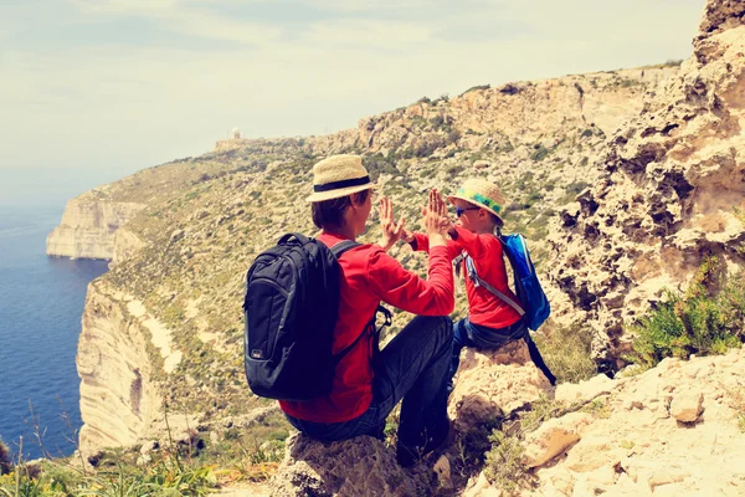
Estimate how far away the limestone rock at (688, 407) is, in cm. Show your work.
Edge pixels: (669, 408), (703, 408)
True size ~ 20.1 cm
Size in pixels = 703 - 669 = 34 px
Focal length ~ 520 px
Depth = focal length * true size / size in pixels = 520 * 20.1 / 34 = 307.4 cm
